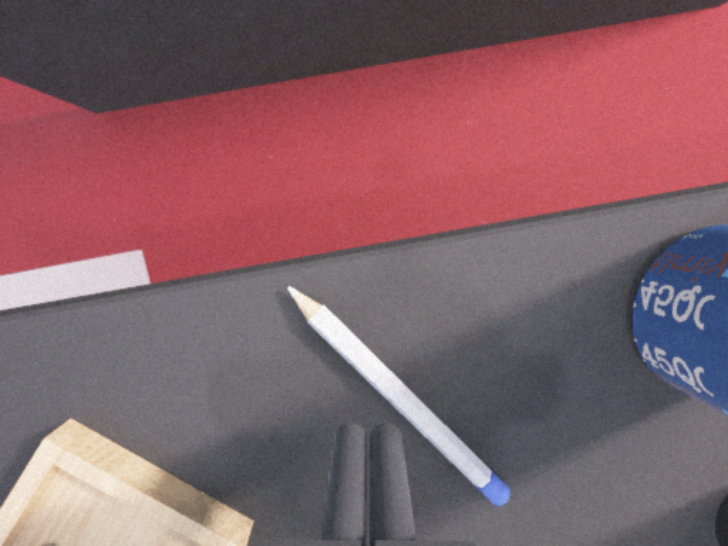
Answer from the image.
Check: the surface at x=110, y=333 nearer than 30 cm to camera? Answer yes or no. Yes
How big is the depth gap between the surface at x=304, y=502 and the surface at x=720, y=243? About 3.3 cm
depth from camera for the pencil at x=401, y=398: About 15.5 cm
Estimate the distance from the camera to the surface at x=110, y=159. About 95.4 cm
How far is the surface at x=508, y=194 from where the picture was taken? About 100.1 cm
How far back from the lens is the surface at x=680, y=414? About 16.9 cm
